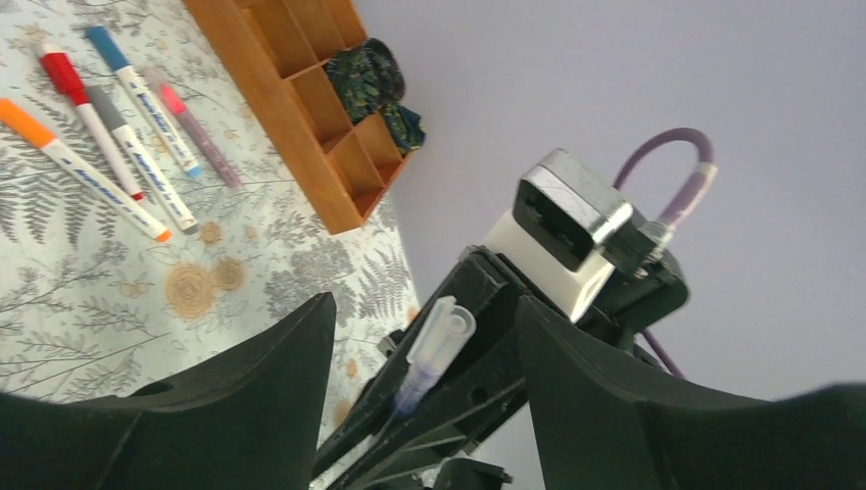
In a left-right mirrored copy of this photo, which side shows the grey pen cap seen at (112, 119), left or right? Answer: right
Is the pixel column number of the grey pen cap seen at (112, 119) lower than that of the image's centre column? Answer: yes
